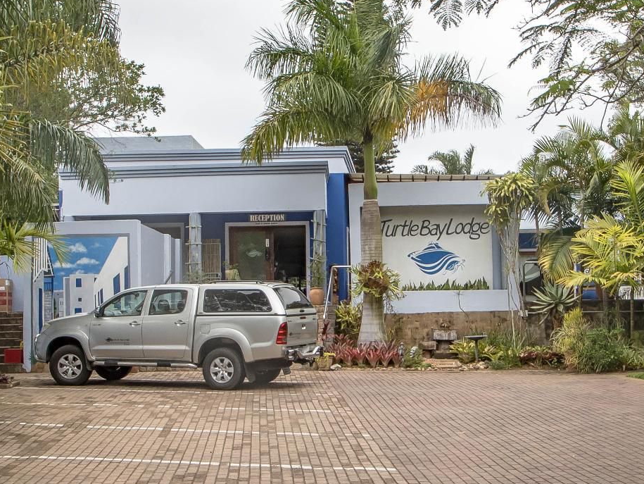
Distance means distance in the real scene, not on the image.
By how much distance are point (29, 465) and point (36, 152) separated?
6.10 metres

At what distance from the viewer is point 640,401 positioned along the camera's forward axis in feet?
48.1

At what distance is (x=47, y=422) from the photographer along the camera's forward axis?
1257 centimetres

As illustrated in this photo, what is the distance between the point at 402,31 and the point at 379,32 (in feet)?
1.57

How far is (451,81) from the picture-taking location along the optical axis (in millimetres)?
21541

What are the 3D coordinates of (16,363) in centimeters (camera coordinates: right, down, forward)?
(-656, 262, 2053)

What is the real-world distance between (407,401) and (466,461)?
16.1 feet

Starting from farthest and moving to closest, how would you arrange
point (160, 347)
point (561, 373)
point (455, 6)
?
point (561, 373), point (160, 347), point (455, 6)

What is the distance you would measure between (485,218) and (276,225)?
6126 millimetres

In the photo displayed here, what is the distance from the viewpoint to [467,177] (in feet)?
86.3

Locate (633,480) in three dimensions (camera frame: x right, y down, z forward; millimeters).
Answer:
(2828, 2179, 9263)

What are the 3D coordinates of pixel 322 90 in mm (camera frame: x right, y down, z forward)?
(-6, -3126, 20163)

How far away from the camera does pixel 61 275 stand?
21900mm

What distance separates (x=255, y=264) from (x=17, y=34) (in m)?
17.1

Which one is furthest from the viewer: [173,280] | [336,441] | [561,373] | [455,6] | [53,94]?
[173,280]

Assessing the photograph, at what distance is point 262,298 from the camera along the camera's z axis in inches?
643

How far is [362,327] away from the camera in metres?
21.4

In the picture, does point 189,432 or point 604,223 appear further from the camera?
point 604,223

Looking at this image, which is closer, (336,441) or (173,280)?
(336,441)

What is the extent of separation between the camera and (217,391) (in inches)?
640

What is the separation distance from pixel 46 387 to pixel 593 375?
1015cm

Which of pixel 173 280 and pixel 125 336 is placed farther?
pixel 173 280

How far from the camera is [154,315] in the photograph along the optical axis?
16.8 metres
